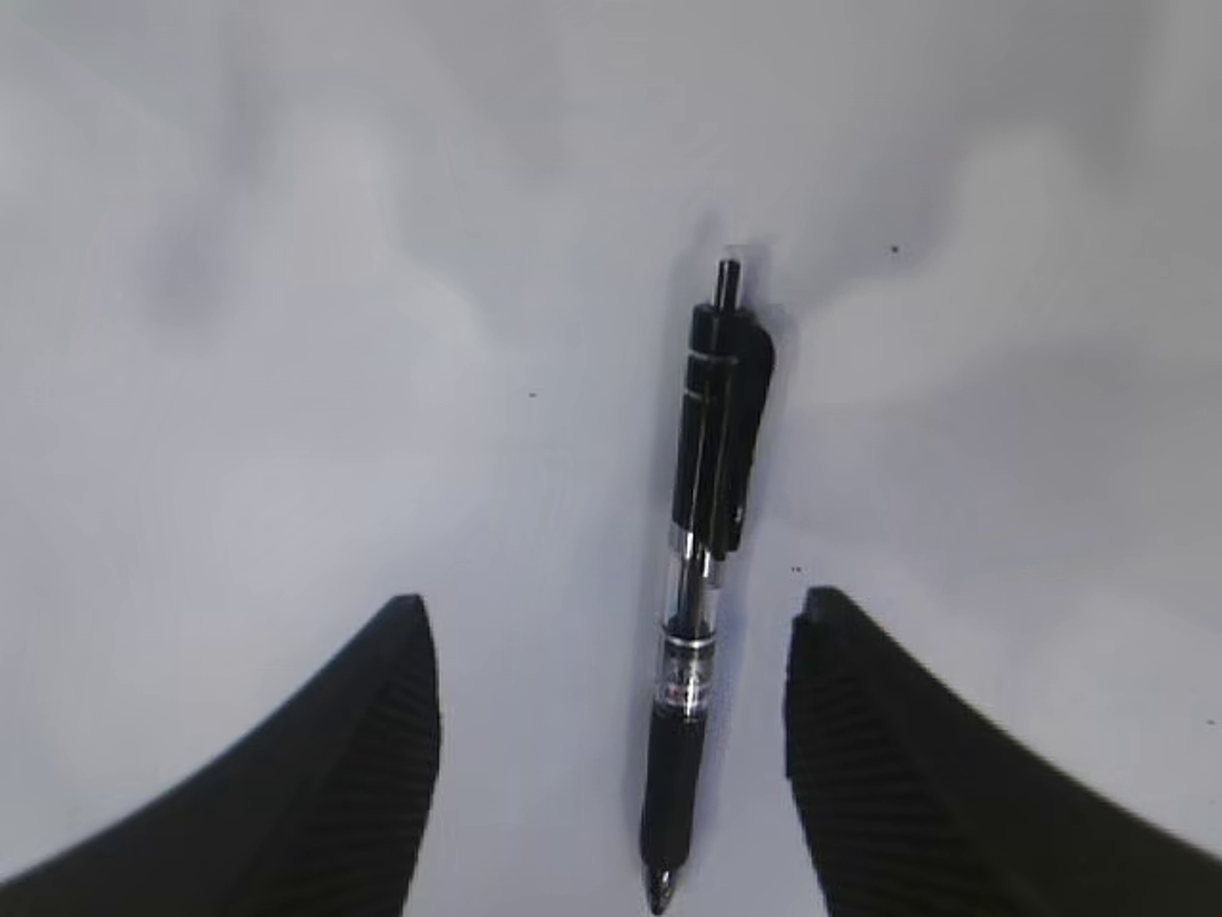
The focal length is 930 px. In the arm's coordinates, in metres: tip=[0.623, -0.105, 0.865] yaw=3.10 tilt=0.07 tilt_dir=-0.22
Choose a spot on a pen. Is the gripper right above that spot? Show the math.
Pen: at (701, 575)
Going straight down, the gripper lands at: (621, 407)
Offset right in the picture ≈ 0.017 m
Offset up in the picture ≈ -0.031 m
Picture right, in the arm's axes = (cos(yaw), sin(yaw)) = (cos(3.10), sin(3.10)) = (-0.999, 0.042)
Picture up, in the arm's axes = (-sin(yaw), cos(yaw)) = (-0.042, -0.999)
Move = offset right * picture right + offset up * picture up = 0.017 * (-0.999, 0.042) + (-0.031) * (-0.042, -0.999) = (-0.016, 0.032) m
Target = tip + move = (0.623, -0.105) + (-0.016, 0.032) = (0.607, -0.073) m
Length of the move = sqrt((-0.016)^2 + 0.032^2) = 0.036 m
Lined up (within 0.02 m)? 0.036 >= 0.02, so no
